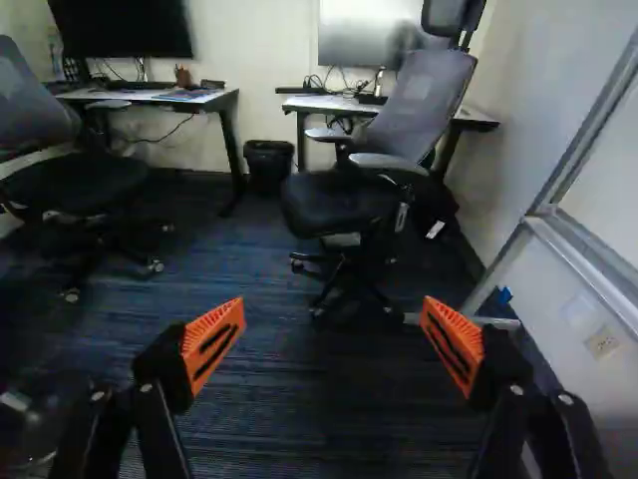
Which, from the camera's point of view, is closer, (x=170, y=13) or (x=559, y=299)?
(x=559, y=299)

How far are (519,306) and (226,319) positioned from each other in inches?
54.80

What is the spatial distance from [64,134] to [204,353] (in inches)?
61.95

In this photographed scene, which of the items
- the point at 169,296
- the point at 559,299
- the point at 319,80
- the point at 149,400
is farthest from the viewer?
the point at 319,80

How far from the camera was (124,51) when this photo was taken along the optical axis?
1.469m

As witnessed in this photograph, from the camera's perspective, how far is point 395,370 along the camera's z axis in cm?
98.3

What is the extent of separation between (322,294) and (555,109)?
52.41 inches

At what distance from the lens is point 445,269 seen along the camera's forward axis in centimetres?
146.7

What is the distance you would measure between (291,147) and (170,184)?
1.127 meters

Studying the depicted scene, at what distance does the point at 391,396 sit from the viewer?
0.907 meters

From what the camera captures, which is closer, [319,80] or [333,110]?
[333,110]

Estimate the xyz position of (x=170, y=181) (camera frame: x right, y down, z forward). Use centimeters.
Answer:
(-140.9, -61.4, 212.8)

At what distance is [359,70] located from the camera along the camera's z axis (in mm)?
1613

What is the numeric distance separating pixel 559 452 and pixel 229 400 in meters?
1.023

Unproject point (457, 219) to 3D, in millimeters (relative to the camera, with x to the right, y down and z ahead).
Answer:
(946, -222, 1730)

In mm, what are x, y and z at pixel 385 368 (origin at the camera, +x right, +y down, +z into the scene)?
(240, 497, 987)

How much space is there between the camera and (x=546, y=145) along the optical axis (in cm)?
104.2

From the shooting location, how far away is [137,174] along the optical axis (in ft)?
3.630

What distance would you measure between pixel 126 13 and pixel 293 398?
7.379ft

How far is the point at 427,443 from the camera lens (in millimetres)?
800

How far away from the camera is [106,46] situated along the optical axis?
1440mm

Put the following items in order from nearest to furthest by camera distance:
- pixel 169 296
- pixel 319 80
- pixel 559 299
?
pixel 559 299 → pixel 169 296 → pixel 319 80
